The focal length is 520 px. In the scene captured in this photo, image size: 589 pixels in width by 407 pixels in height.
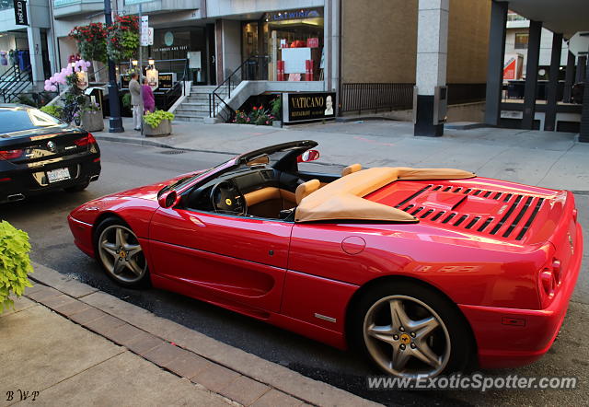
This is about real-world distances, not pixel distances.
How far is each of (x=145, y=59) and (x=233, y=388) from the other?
2712 cm

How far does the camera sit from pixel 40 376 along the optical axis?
9.73 ft

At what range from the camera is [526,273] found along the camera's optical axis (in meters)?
2.62

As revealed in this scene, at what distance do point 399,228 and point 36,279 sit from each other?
328cm

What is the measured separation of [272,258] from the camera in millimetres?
3332

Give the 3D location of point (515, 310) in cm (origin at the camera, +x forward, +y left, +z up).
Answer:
(263, -112, -54)

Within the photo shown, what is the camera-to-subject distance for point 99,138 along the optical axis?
53.1 feet

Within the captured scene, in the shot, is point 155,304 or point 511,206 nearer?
point 511,206

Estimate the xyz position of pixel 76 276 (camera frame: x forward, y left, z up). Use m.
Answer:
(4.90, 2.06, -0.69)

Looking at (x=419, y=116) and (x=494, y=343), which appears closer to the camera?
(x=494, y=343)

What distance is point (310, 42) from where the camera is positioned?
823 inches

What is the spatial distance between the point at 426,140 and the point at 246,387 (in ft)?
39.9

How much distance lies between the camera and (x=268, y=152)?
13.4 feet

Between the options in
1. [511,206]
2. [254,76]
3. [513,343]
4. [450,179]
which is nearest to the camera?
[513,343]

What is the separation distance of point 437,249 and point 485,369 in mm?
913

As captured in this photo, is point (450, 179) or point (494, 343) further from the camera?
point (450, 179)

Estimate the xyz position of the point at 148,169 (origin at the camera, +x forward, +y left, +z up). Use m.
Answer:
(10.37, 2.92, 0.67)

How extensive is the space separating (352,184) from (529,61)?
21453mm

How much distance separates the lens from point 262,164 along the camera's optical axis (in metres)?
4.22

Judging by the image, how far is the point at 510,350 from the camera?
2688 mm

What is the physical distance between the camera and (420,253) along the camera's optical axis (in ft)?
9.30

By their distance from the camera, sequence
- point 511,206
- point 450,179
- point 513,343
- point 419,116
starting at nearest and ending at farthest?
1. point 513,343
2. point 511,206
3. point 450,179
4. point 419,116

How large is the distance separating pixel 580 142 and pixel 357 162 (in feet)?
21.5
